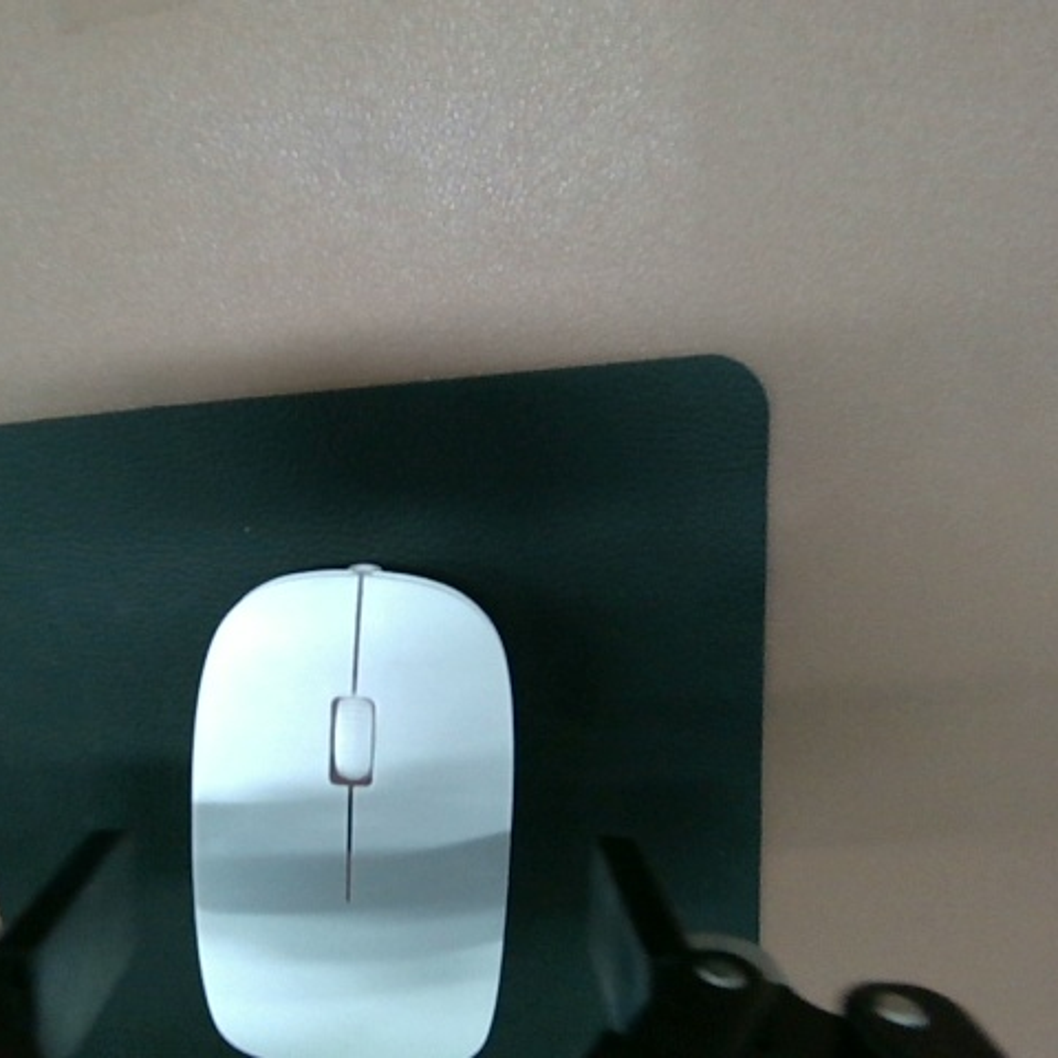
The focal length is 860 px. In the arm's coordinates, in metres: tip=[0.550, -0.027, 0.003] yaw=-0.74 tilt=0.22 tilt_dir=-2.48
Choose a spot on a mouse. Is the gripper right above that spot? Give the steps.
Mouse: at (351, 805)
Going straight down, the gripper lands at: (363, 861)
Gap right in the image: about -0.001 m
Gap up in the image: about 0.016 m
Image right, in the arm's axes = (cos(yaw), sin(yaw)) = (cos(-0.74), sin(-0.74)) = (0.738, -0.674)
Image up, in the arm's axes = (-sin(yaw), cos(yaw)) = (0.674, 0.738)
Move = gap right * image right + gap up * image up = -0.001 * (0.738, -0.674) + 0.016 * (0.674, 0.738) = (0.010, 0.012) m
New position = tip + move = (0.550, -0.027) + (0.010, 0.012) = (0.560, -0.015) m
Distance to move = sqrt(0.010^2 + 0.012^2) = 0.016 m
Lined up (within 0.02 m)? 0.016 < 0.02, so yes
